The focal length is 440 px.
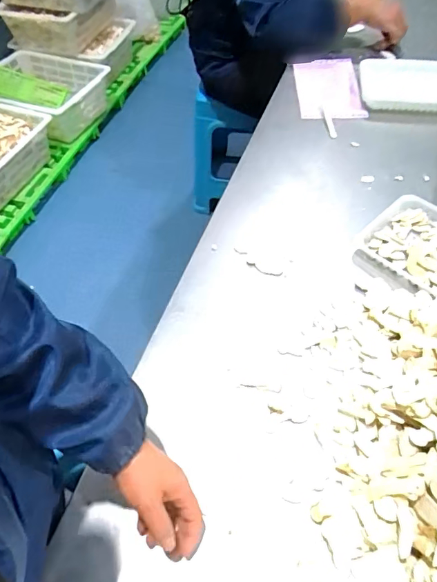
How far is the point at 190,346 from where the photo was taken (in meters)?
0.634

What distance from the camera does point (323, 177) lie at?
0.814 meters

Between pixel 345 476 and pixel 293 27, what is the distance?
102.6 cm

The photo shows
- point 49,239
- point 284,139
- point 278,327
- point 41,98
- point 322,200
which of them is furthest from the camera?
point 41,98

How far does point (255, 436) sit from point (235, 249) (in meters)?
0.304

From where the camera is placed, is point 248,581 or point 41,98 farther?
point 41,98

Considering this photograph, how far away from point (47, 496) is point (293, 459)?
292 mm

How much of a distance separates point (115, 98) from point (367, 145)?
5.679ft

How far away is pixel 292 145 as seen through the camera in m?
0.879

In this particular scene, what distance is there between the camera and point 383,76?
953 mm

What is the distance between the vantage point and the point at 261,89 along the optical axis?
52.58 inches

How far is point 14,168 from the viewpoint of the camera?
173.7cm

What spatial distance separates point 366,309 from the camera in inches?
24.94

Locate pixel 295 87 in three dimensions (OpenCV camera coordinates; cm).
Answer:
(17.4, -45.7, 98.8)

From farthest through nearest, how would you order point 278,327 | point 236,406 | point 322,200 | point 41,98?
point 41,98 → point 322,200 → point 278,327 → point 236,406

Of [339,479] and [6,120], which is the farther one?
[6,120]

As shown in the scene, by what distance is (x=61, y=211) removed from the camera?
1893 mm

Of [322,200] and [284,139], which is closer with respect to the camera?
[322,200]

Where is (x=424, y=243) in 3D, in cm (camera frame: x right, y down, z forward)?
(33.2, -7.6, 70.1)

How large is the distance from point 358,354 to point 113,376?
0.339 meters

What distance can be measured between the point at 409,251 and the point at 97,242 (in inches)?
54.62

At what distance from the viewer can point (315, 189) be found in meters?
0.799

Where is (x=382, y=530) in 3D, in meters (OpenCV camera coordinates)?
(0.171, 0.250, 0.458)
